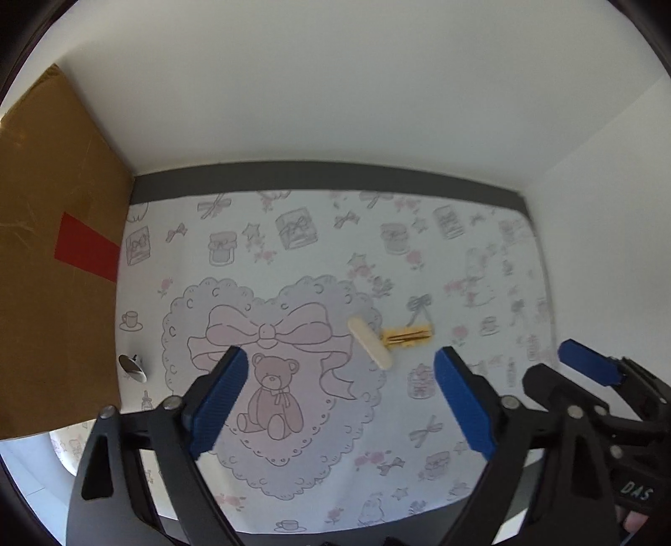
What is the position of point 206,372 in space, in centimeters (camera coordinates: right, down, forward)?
(-12.9, 9.2, 21.3)

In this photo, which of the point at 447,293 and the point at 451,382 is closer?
the point at 451,382

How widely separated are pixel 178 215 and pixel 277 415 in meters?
0.235

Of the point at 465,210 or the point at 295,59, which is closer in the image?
the point at 295,59

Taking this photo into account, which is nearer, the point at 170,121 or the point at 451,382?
the point at 451,382

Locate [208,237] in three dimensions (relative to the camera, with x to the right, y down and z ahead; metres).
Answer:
(-0.138, -0.042, 0.243)

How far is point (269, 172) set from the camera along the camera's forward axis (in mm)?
270

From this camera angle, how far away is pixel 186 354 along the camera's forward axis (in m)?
0.213

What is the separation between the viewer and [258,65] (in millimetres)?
141

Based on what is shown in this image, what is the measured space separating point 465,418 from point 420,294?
0.198m

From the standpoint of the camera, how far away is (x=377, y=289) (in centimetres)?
26.0

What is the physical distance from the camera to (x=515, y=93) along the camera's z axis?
0.535 ft

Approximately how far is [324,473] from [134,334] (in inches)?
9.70

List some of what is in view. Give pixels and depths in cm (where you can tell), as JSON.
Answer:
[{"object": "brown cardboard box", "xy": [50, 294]}, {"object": "yellow clip", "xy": [408, 336], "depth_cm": 25.0}, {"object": "mat", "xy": [293, 483], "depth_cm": 19.9}, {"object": "cream-white clip", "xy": [370, 343], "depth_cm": 24.2}]

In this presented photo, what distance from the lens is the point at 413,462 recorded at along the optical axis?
0.729ft

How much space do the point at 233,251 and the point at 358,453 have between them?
0.242 metres

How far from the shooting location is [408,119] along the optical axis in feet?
0.722

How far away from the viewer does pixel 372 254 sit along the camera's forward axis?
0.878 ft
